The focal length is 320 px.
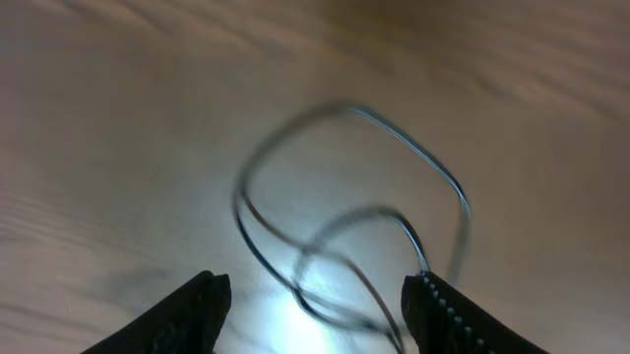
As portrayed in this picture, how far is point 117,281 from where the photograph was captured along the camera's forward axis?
0.266 metres

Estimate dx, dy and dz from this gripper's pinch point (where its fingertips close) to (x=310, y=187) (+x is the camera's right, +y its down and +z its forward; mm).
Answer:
(-5, -26, 156)

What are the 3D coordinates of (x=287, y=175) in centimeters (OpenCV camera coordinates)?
(-2.3, -0.1, 24.9)

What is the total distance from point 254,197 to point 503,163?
0.642ft

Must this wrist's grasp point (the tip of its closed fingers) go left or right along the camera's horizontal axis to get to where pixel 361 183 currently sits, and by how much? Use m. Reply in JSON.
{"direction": "right", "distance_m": 0.035}

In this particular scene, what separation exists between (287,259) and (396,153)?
0.396 ft

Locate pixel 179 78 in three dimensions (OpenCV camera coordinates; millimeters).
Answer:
(-103, -74, 237)

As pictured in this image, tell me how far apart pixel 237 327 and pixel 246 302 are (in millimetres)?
26

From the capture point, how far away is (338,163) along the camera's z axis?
0.812 feet

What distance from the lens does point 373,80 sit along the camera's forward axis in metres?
0.236

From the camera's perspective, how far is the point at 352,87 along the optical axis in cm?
23.7

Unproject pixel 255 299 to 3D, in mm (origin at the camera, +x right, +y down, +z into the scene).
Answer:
(-52, 103, 268)

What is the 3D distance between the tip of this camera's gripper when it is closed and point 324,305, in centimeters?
18.9

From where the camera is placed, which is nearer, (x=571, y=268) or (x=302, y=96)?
(x=302, y=96)

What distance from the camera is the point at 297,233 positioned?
0.258m

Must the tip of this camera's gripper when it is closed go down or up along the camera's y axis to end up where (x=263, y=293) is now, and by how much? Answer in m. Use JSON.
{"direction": "down", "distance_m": 0.064}

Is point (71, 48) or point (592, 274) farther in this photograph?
point (592, 274)

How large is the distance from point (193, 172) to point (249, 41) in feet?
0.353

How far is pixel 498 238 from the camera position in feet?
0.844

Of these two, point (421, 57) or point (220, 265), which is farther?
point (220, 265)

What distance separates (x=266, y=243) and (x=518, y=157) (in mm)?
209

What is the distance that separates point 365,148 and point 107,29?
209 mm

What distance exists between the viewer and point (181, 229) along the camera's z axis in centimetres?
25.8

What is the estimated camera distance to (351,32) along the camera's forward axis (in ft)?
0.756

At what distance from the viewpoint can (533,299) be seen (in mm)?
267
